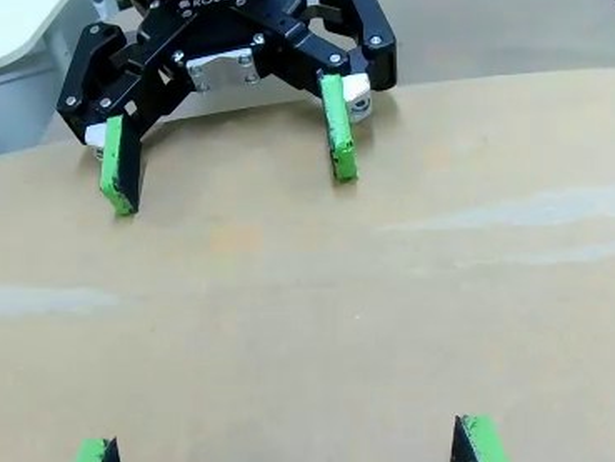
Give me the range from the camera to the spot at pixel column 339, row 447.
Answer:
About 14.9 cm.
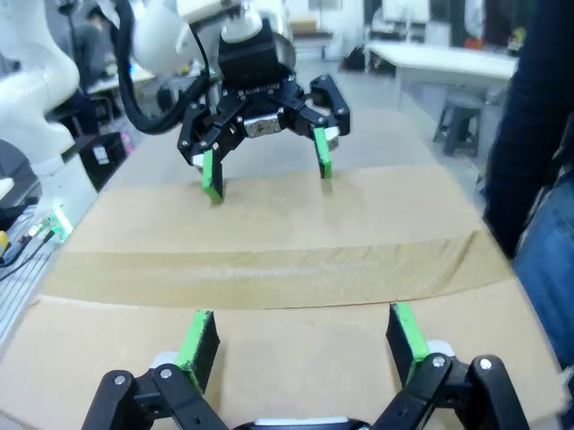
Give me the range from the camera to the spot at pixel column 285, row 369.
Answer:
About 14.2 cm.
